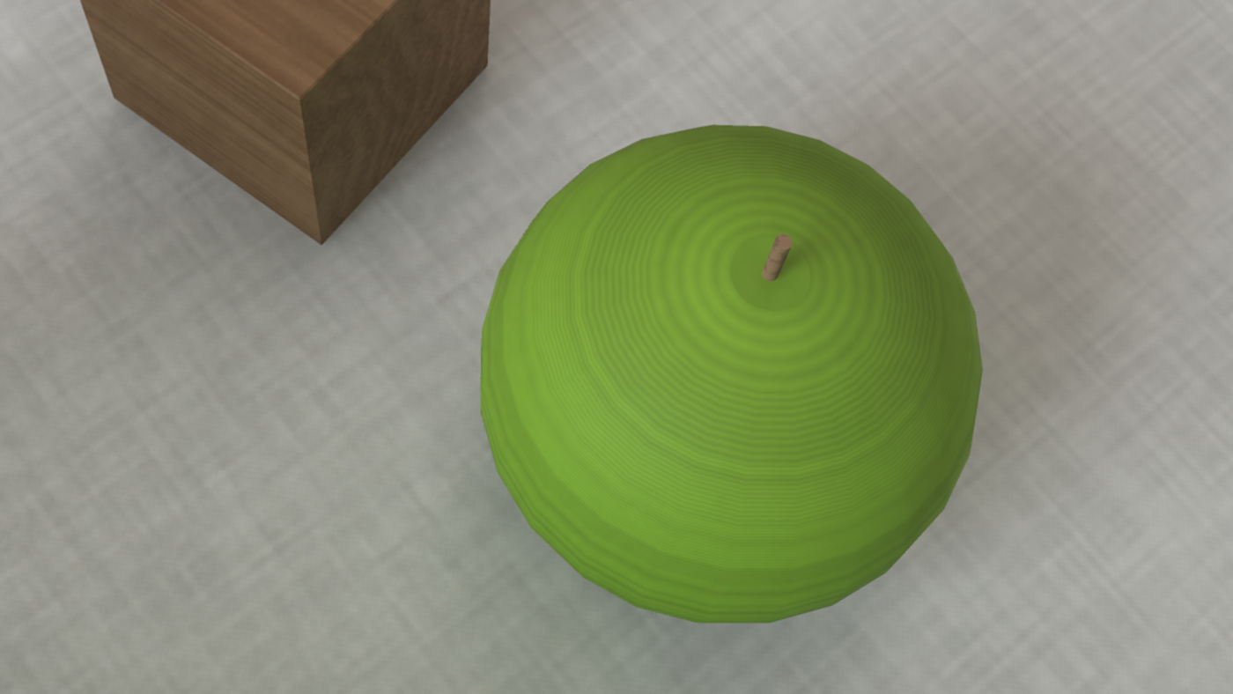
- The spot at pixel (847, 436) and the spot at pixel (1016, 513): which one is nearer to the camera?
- the spot at pixel (847, 436)
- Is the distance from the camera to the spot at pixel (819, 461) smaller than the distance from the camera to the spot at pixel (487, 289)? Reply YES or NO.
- YES
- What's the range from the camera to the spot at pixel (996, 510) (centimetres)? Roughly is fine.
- 31 cm
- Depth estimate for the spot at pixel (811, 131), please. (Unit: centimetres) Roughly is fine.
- 34 cm
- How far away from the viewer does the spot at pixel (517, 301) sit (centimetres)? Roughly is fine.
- 25 cm
